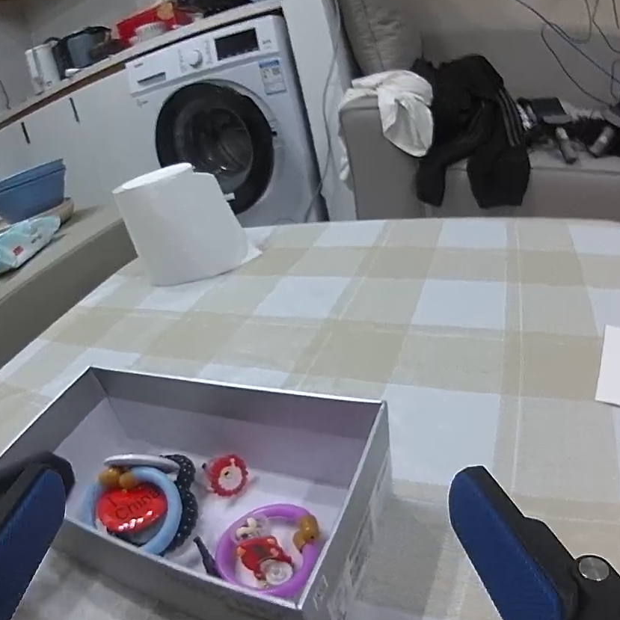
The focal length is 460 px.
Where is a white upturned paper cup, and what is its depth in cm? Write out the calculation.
Pixel: (183, 223)
Edges: (134, 246), (228, 204)
Size in pixels = sqrt((228 - 134)^2 + (246 - 204)^2) = 103 px
Physical size: about 11.8 cm
Depth = focal length * physical size / size in pixels = 460 * 11.8 / 103 = 52.7 cm
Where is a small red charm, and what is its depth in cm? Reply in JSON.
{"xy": [226, 476], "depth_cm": 23.7}
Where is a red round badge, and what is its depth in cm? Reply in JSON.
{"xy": [131, 508], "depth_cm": 21.6}
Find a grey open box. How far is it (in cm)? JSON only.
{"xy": [344, 594], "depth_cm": 15.8}
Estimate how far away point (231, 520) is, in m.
0.228
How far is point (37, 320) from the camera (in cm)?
53.9
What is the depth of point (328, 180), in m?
1.391
